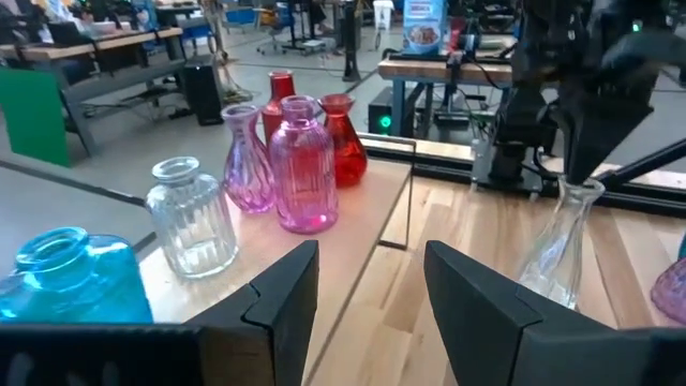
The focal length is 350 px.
tool tip to the red vase at (337, 102): 12.1 inches.
tool tip to the blue vase at (75, 283): 7.0 inches.
tool tip to the ribbed pink vase at (249, 177): 10.5 inches.
